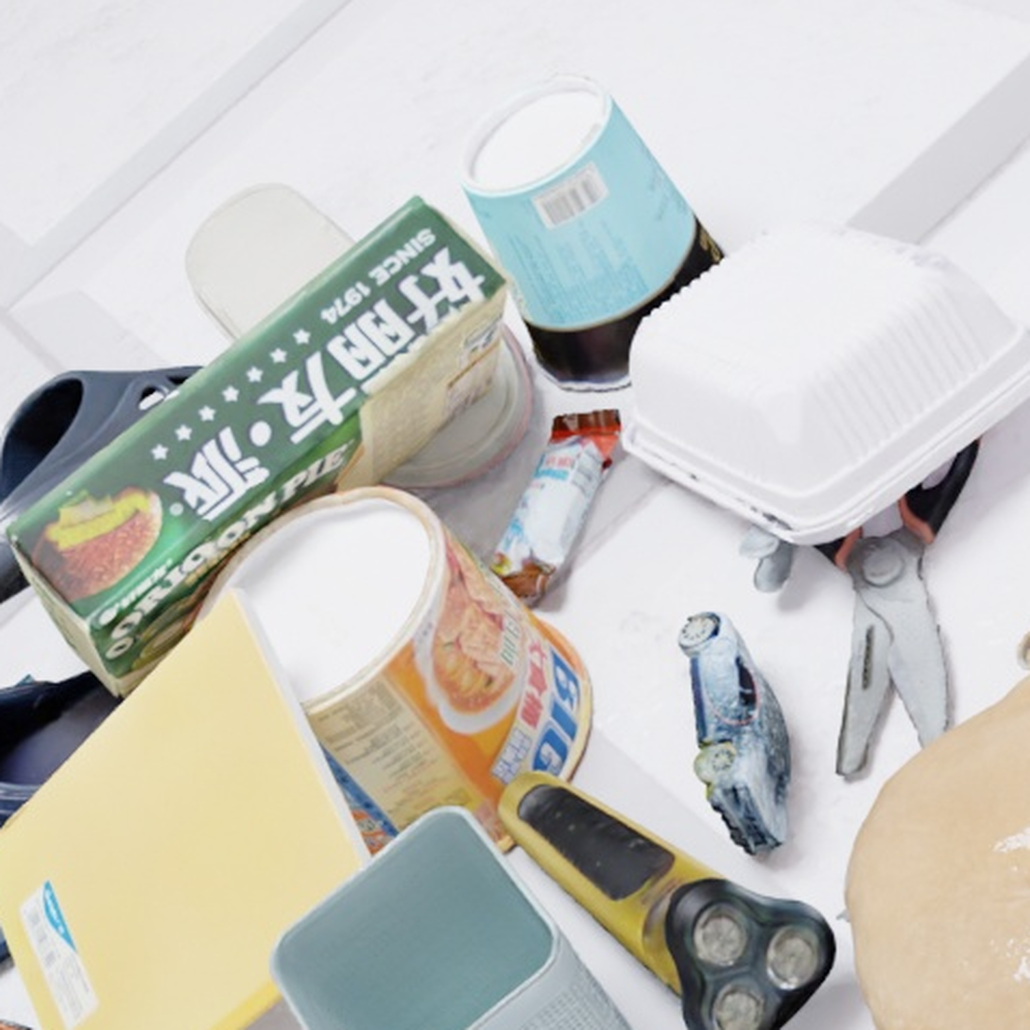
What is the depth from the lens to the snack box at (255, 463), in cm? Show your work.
Edge pixels: (54, 623), (493, 263)
Real size across the line of sight ≈ 25.3 cm
Size in pixels = √((493 − 54)² + (623 − 263)²) = 568 px
Focal length ≈ 1980 px
Depth = focal length × real size ÷ size in pixels = 1980 × 25.3 ÷ 568 = 88.2 cm
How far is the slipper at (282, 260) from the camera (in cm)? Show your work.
Edge pixels: (235, 193), (511, 455)
Real size across the line of sight ≈ 20.0 cm
Size in pixels = √((511 − 235)² + (455 − 193)²) = 381 px
Depth = focal length × real size ÷ size in pixels = 1980 × 20.0 ÷ 381 = 103.9 cm
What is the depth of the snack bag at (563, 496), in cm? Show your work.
Edge pixels: (602, 409), (518, 597)
Real size across the line of sight ≈ 9.5 cm
Size in pixels = √((602 − 518)² + (597 − 409)²) = 206 px
Depth = focal length × real size ÷ size in pixels = 1980 × 9.5 ÷ 206 = 91.3 cm
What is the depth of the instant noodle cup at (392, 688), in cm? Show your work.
Edge pixels: (260, 531), (507, 842)
Real size across the line of sight ≈ 16.8 cm
Size in pixels = √((507 − 260)² + (842 − 531)²) = 397 px
Depth = focal length × real size ÷ size in pixels = 1980 × 16.8 ÷ 397 = 83.8 cm
